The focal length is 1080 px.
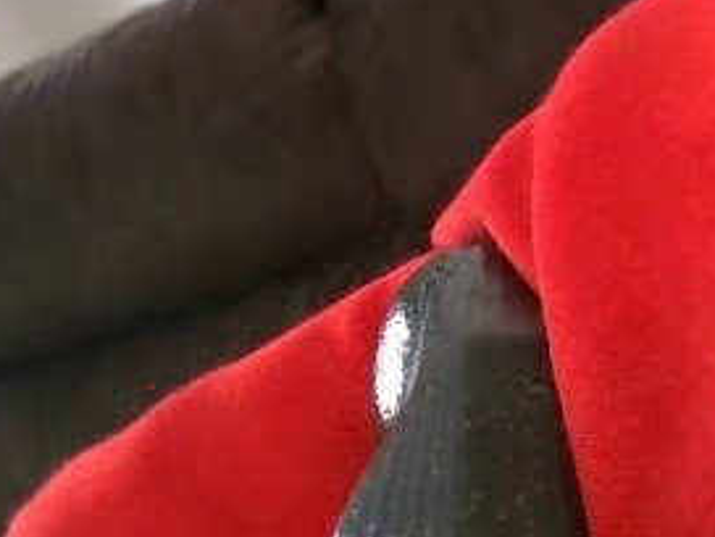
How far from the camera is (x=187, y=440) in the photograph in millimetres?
114

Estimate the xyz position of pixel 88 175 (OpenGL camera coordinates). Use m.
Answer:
(-0.191, 0.068, -0.794)

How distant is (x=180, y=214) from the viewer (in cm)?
77.5

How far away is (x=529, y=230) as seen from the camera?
0.246 feet

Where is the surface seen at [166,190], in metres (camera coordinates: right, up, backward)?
(-0.132, 0.056, -0.773)

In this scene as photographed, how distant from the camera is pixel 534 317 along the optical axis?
6.8 cm

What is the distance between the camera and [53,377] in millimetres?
878

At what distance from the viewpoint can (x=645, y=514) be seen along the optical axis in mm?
56

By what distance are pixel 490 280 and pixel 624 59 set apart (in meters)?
0.020

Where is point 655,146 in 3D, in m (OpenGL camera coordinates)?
(0.020, 0.008, -0.068)

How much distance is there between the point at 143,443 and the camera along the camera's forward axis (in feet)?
0.386

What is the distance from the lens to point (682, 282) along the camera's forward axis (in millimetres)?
60

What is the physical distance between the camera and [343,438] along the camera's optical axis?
0.105 m

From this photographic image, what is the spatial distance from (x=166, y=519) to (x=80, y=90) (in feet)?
2.370
